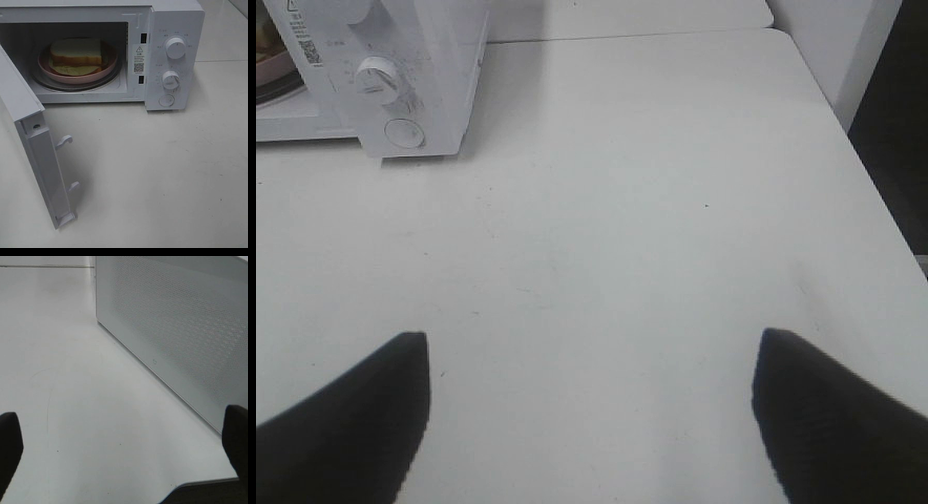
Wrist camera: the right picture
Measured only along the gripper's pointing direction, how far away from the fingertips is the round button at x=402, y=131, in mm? 407 mm.
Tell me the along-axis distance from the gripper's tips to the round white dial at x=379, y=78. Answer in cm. 36.1 cm.
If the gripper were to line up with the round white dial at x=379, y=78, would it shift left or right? Left.
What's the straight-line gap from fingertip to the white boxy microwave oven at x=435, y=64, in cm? 40.3 cm.
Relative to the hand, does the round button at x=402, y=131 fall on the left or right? Left.
